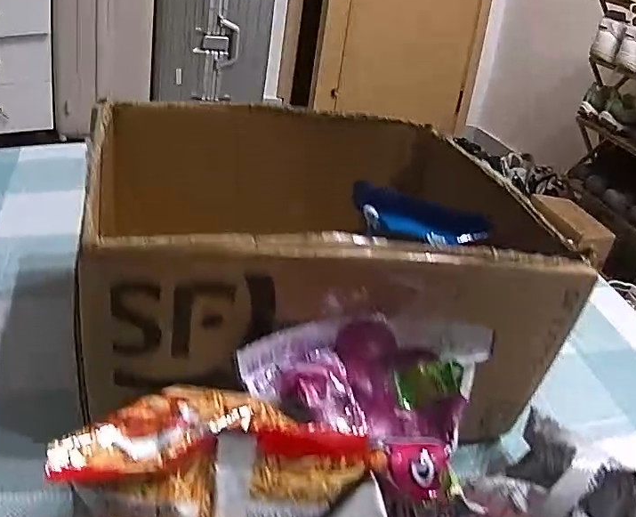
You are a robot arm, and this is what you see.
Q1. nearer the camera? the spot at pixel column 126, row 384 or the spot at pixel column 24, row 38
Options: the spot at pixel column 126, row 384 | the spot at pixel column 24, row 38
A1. the spot at pixel column 126, row 384

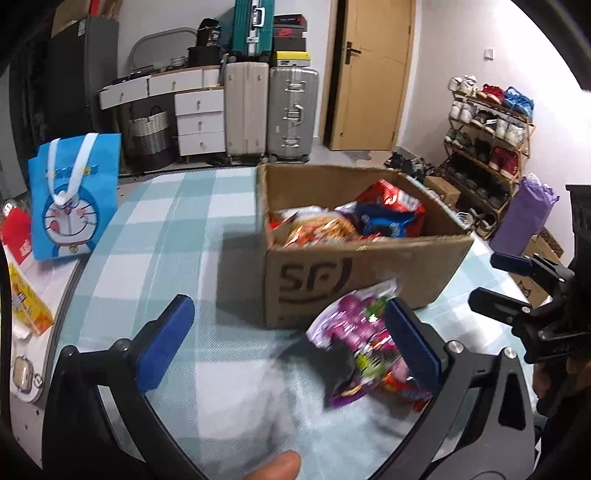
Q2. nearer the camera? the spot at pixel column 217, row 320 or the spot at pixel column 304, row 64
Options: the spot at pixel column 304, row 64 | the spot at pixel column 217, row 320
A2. the spot at pixel column 217, row 320

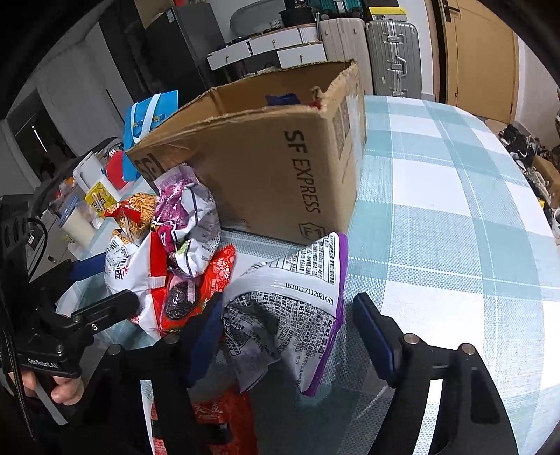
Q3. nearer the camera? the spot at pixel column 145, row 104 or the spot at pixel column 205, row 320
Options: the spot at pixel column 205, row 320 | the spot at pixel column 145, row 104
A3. the spot at pixel column 205, row 320

